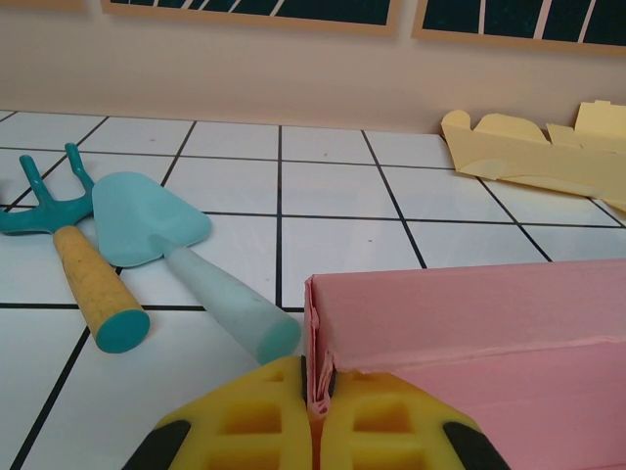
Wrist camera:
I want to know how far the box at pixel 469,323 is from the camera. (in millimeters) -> about 81 millimeters
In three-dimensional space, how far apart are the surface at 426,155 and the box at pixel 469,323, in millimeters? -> about 373 millimeters
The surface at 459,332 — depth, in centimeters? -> about 7.9 centimeters
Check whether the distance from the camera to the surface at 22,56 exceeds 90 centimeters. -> no
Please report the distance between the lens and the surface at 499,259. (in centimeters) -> about 27.9 centimeters
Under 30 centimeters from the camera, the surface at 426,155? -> no
